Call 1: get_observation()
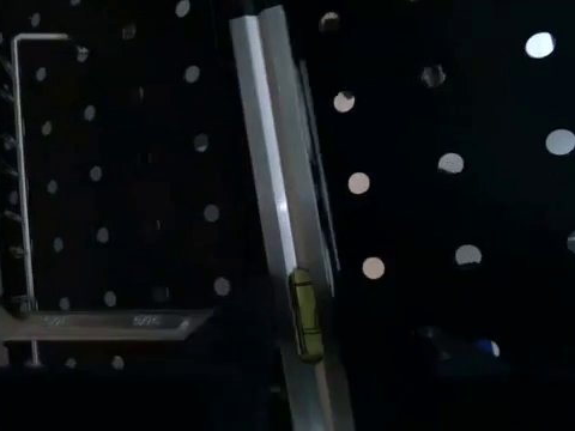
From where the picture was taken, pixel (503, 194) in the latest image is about 13.3 centimetres away.
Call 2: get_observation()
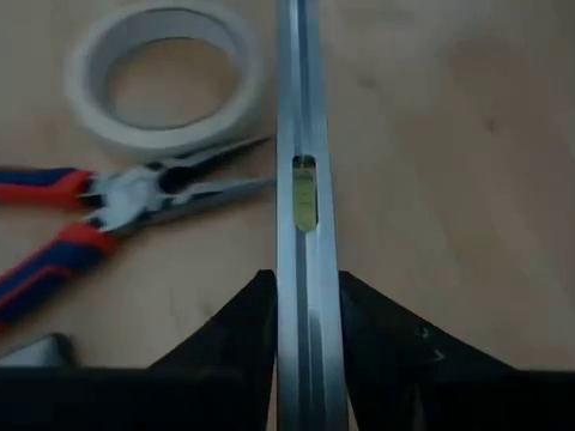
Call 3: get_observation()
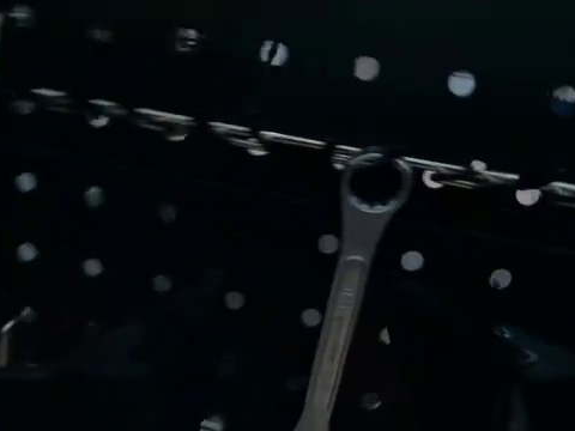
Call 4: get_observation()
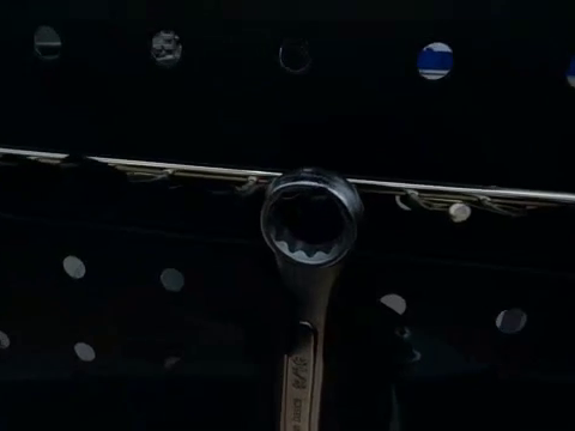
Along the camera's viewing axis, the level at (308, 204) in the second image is 10.3 centimetres out.
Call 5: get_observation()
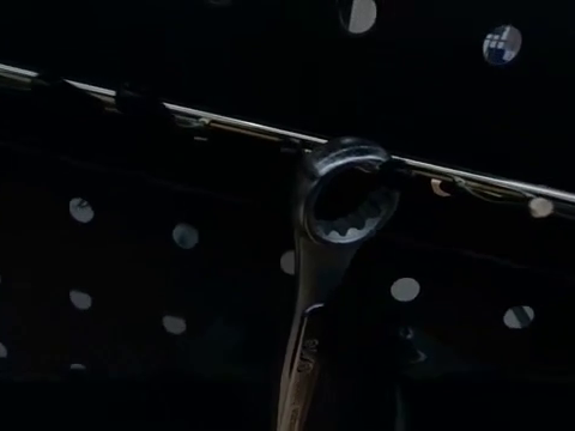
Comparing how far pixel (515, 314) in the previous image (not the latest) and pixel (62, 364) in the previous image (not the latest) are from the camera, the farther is pixel (62, 364) in the previous image (not the latest).
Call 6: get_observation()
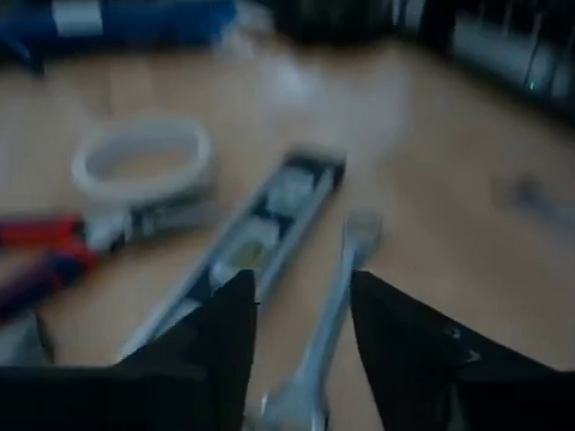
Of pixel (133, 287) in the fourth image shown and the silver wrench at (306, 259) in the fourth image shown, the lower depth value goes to the silver wrench at (306, 259) in the fourth image shown.
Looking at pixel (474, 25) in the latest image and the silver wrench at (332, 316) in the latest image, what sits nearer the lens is the silver wrench at (332, 316) in the latest image.
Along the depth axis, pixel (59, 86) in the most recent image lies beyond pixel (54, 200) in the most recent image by 14.1 centimetres.
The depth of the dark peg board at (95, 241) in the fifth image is 11.4 centimetres.
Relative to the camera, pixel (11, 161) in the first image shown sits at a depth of 21.2 centimetres.
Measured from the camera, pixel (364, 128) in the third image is 14.0 centimetres away.
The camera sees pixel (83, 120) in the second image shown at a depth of 18.0 centimetres.
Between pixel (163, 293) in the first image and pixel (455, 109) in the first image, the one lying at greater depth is pixel (163, 293) in the first image.
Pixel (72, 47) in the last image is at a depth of 44.8 centimetres.
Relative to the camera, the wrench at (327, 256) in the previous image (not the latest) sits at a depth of 9.9 centimetres.
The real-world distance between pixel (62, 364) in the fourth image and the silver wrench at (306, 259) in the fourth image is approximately 10.1 centimetres.
